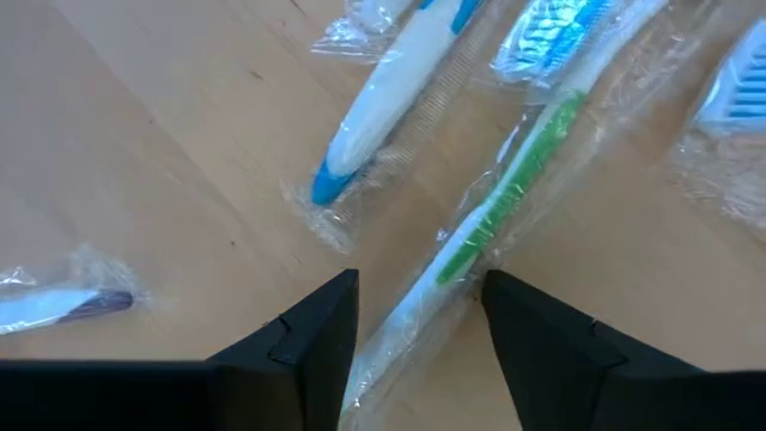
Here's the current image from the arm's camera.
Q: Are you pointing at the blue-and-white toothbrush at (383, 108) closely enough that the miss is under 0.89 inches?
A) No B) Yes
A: A
